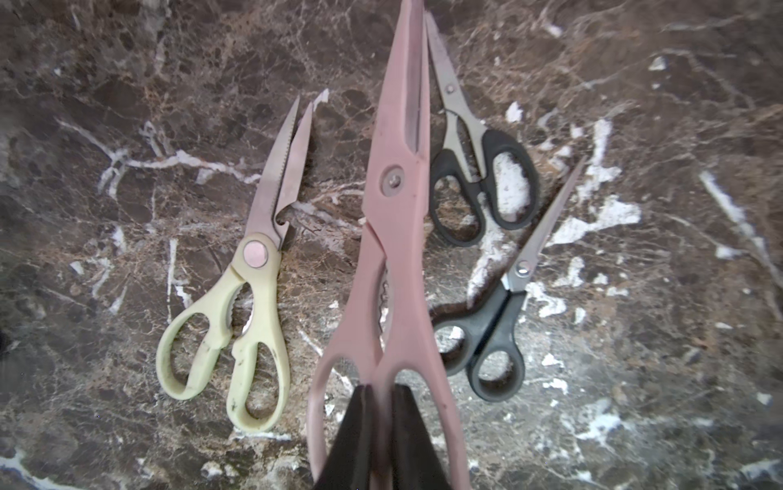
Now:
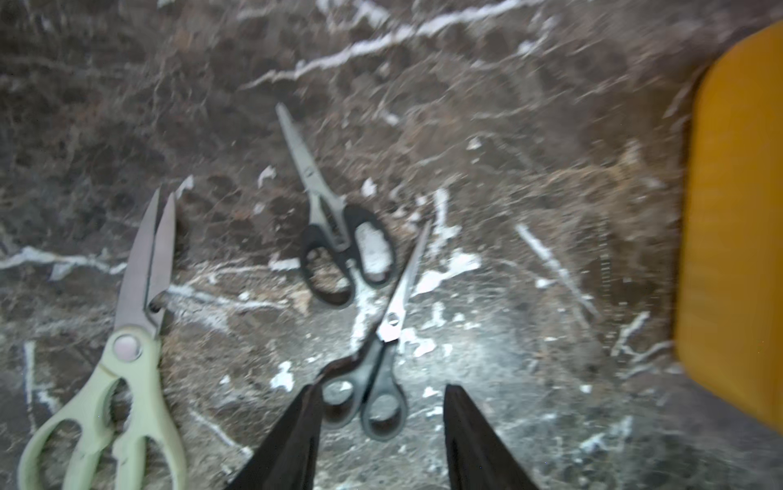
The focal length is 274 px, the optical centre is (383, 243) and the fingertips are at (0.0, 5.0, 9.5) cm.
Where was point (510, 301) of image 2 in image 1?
[674, 270]
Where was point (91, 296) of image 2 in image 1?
[226, 203]
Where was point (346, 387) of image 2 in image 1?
[456, 335]
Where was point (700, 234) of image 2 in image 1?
out of view
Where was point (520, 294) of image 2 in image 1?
[690, 262]
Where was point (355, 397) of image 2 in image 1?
[467, 347]
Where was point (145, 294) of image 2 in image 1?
[274, 205]
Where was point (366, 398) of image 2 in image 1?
[480, 351]
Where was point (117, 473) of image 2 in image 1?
[234, 371]
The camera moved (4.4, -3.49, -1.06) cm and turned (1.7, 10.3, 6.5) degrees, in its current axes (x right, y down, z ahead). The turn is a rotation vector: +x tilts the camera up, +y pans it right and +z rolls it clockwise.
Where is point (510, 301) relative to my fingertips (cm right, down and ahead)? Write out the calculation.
Match in image 1: (674, 270)
Lens distortion: small
Without the rotation = (674, 270) rotated by (-1.7, -10.3, -6.5) degrees = (587, 248)
Disparity in x = 587 - 510 = 77 px
Pixels from centre = 587 - 383 = 204 px
Depth = (focal length * move right - pixels from centre * move ahead) / disparity = (274 * 4.4 - 204 * (-1.06)) / 77 = (1205.6 - (-216.24)) / 77 = 1421.84 / 77 = 18.5 cm
Right of the camera: about 8.7 cm
Down from the camera: about 3.7 cm
Offset = (right, down, depth) - fingertips = (8.7, 3.7, 18.5) - (0.0, 5.0, 9.5) = (8.7, -1.3, 9.0) cm
Would closing now pinch that exact spot? no
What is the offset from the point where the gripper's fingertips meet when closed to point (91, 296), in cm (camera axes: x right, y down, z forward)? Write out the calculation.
Match in image 1: (226, 203)
Lens distortion: small, but non-square pixels can throw off triangulation
Depth: about 16.0 cm
Right of the camera: about -17.1 cm
Down from the camera: about 2.9 cm
Offset = (right, down, depth) - fingertips = (-17.1, 2.9, 16.0) - (0.0, 5.0, 9.5) = (-17.1, -2.1, 6.5) cm
Would closing now pinch that exact spot? no
